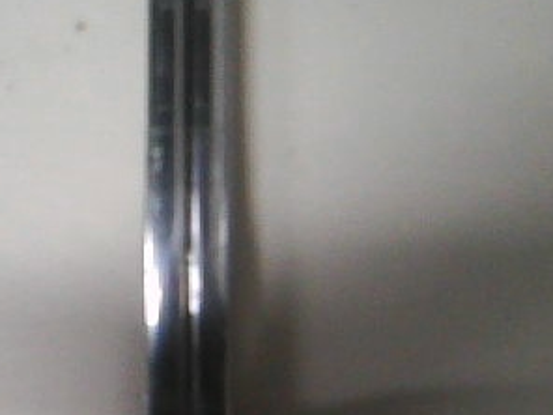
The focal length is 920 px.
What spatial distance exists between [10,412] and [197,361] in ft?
0.104

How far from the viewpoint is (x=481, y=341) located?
0.379 ft

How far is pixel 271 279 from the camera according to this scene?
11.9 centimetres

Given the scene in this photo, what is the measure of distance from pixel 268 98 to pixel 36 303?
0.043 meters

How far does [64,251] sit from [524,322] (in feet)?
0.196

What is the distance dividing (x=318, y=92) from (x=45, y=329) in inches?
1.97

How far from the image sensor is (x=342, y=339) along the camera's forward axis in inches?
4.68

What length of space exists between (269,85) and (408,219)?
2.4 centimetres

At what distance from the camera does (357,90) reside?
11.3 cm

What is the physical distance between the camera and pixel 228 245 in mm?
118

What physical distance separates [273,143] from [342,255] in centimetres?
1.6

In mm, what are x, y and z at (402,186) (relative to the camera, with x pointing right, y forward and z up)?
(15, 114, 2)

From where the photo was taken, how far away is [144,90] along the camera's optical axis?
0.118 meters

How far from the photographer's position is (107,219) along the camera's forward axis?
0.122 metres

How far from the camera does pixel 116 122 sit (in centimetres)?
11.9

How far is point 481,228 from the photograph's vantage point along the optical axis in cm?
11.3

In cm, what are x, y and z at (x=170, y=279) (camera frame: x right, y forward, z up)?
(-1.4, 11.8, -0.9)

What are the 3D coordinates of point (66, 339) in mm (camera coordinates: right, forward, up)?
(-29, 126, -18)
